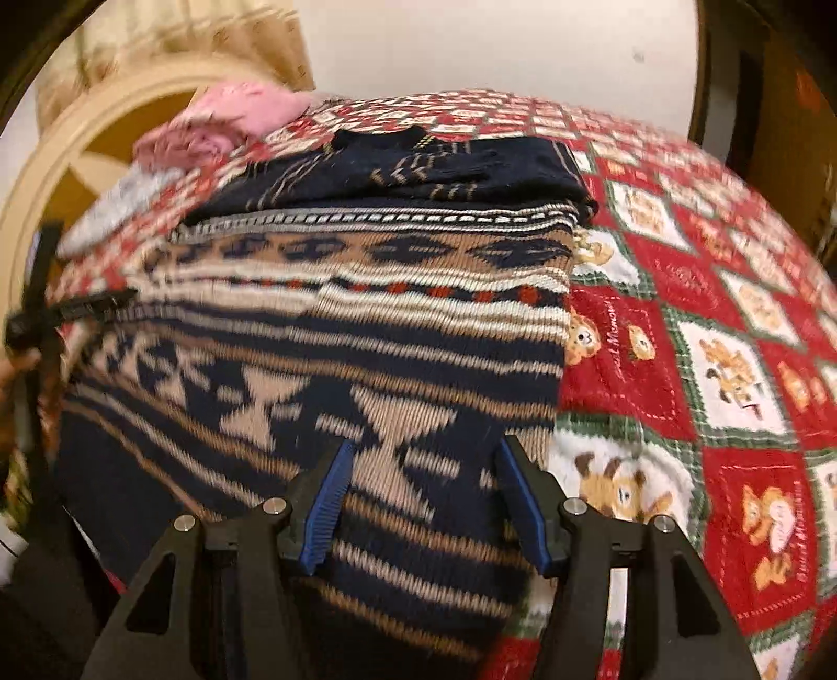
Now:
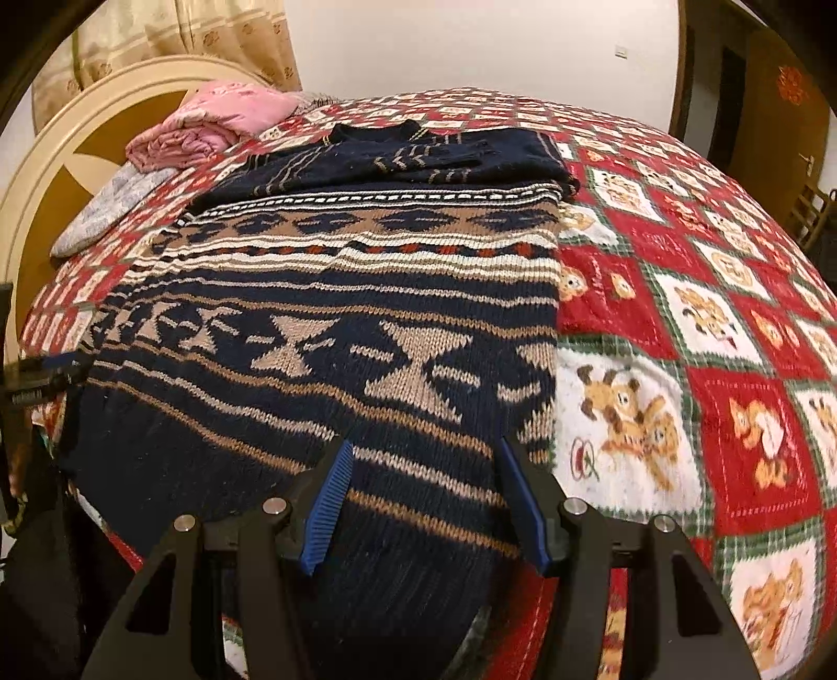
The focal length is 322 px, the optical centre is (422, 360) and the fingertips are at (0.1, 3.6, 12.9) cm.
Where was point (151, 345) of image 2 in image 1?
[131, 385]
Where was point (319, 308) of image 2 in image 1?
[291, 363]
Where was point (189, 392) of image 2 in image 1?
[164, 443]
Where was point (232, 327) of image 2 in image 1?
[204, 376]
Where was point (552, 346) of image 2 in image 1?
[547, 430]
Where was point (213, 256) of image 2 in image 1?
[196, 284]
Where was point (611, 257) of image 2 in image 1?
[631, 301]
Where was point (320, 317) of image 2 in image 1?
[291, 375]
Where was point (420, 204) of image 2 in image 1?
[417, 227]
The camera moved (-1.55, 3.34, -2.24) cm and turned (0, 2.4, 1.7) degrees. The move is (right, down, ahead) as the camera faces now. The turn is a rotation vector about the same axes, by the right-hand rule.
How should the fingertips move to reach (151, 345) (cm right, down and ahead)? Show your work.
Match in image 1: (131, 385)
Lens distortion: too large to triangulate
Depth by eye ≈ 17.2 cm
Right of the camera ≈ -19.7 cm
Down from the camera ≈ -1.1 cm
From the fingertips = (right, down, depth) − fingertips = (-19.7, -1.1, 17.2) − (0.1, 3.6, 12.9) = (-19.8, -4.7, 4.3) cm
Is that point where the fingertips would close? no
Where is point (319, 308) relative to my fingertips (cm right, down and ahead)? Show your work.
Match in image 1: (291, 363)
Lens distortion: small
Without the rotation = (291, 363) rotated by (0, -2.4, -1.7) degrees = (275, 367)
Parallax in y = 367 − 308 = 59 px
Pixels from centre = 367 − 360 = 7 px
Depth = (focal length × move down − pixels from centre × move ahead) ÷ parallax = (322 × 3.34 − 7 × (-2.24)) ÷ 59 = (1075.48 − (-15.68)) ÷ 59 = 1091.16 ÷ 59 = 18.5 cm
Right of the camera ≈ -6.2 cm
Down from the camera ≈ -3.1 cm
From the fingertips = (right, down, depth) − fingertips = (-6.2, -3.1, 18.5) − (0.1, 3.6, 12.9) = (-6.3, -6.7, 5.6) cm
Is that point where the fingertips would close? no
